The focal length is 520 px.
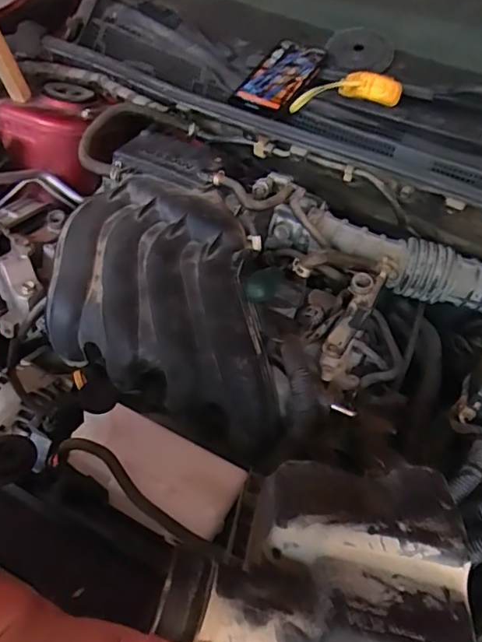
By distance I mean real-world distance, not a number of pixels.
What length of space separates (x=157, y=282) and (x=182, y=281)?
0.030 m

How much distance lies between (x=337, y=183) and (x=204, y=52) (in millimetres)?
290

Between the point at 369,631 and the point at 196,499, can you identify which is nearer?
the point at 369,631

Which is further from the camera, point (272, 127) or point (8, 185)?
point (8, 185)

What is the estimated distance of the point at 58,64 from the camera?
34.10 inches

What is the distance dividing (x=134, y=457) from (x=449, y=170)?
0.525 m

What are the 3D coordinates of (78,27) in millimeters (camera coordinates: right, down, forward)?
(-283, -509, 918)

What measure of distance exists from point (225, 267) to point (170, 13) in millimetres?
489

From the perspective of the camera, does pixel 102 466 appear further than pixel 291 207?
No

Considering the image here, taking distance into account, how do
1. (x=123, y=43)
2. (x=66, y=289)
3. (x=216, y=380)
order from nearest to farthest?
(x=216, y=380)
(x=66, y=289)
(x=123, y=43)

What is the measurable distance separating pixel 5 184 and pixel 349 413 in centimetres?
61.4

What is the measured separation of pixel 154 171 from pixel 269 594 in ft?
1.878

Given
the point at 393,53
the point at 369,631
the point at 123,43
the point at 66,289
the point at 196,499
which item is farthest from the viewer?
the point at 123,43

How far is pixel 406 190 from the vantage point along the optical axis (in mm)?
728

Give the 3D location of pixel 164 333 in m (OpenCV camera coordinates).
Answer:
(-0.086, 0.014, 0.585)

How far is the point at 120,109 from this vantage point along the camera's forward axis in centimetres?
79.2

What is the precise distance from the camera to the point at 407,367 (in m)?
0.777

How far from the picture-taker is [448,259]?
0.723 meters

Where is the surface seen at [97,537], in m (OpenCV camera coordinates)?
(-0.128, 0.193, 0.455)

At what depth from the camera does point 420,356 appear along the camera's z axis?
791mm

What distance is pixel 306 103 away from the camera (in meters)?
0.714

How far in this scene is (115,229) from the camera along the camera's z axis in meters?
0.666

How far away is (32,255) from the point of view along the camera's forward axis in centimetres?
72.7
